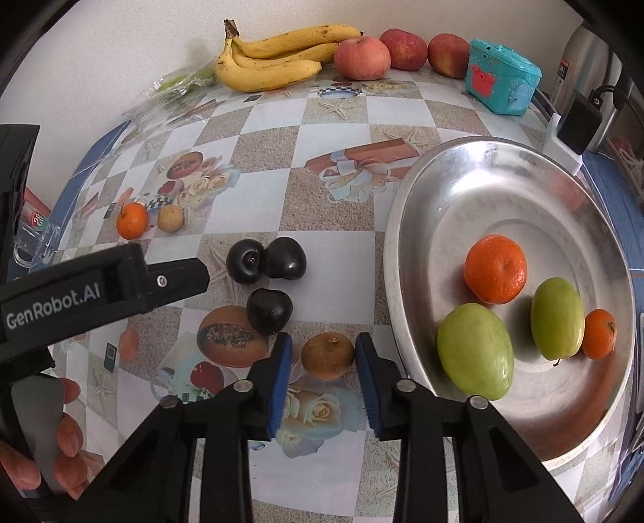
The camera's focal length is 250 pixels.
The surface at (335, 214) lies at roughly 168mm from the camera.
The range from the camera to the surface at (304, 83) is 255mm.
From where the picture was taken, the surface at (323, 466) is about 110mm away.
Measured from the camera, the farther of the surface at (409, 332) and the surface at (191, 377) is the surface at (191, 377).
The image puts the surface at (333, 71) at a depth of 265mm.
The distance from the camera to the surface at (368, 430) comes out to 115mm.
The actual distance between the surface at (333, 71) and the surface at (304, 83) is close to 56mm.
